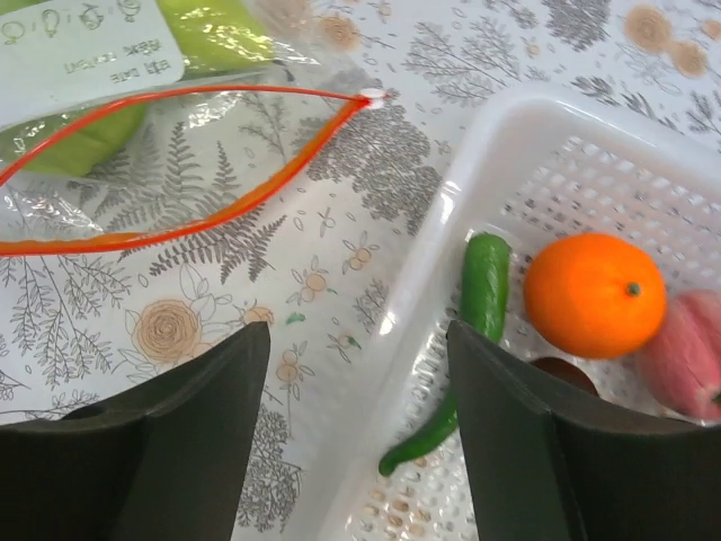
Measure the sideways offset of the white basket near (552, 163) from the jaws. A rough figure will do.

Approximately 11 cm right.

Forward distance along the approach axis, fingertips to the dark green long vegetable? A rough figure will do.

I'd say 9 cm.

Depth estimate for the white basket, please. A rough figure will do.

It's roughly 25 cm from the lens.

